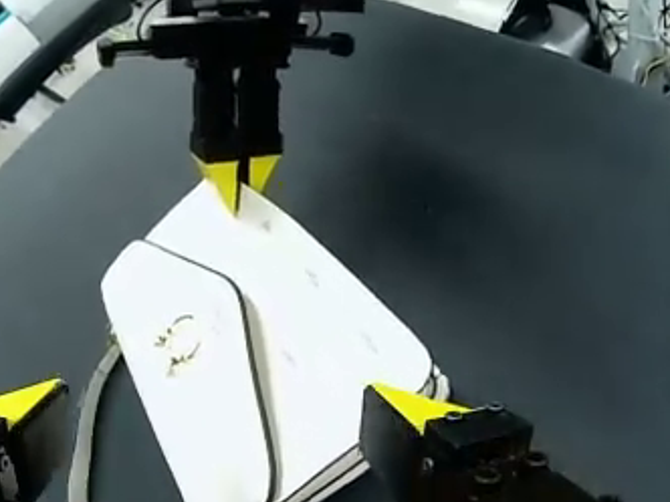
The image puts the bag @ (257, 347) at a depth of 8.0 inches.
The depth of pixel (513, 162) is 11.0 inches.
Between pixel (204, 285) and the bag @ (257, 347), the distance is 2.0 inches.
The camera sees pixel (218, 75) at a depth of 8.2 inches.
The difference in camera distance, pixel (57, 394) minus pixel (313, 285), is -4.8 inches.
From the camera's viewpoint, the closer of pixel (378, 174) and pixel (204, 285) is pixel (204, 285).
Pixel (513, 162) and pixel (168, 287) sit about 9.6 inches from each other.
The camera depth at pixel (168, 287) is 9.4 inches.
